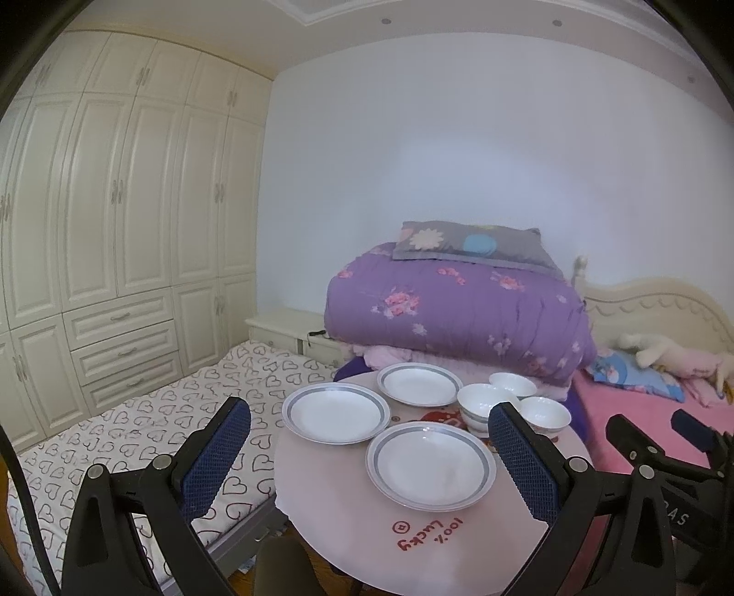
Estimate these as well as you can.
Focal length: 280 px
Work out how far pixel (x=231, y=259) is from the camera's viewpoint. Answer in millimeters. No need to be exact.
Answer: 2003 millimetres
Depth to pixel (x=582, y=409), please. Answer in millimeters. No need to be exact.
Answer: 716 millimetres
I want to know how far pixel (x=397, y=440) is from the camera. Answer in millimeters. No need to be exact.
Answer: 376 millimetres
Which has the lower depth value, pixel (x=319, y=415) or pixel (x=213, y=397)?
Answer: pixel (x=319, y=415)
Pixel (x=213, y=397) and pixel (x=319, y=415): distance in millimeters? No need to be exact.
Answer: 947 millimetres
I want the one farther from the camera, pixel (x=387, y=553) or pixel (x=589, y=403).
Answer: pixel (x=589, y=403)
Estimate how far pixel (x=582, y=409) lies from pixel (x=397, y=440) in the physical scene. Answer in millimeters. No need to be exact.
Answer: 756 millimetres
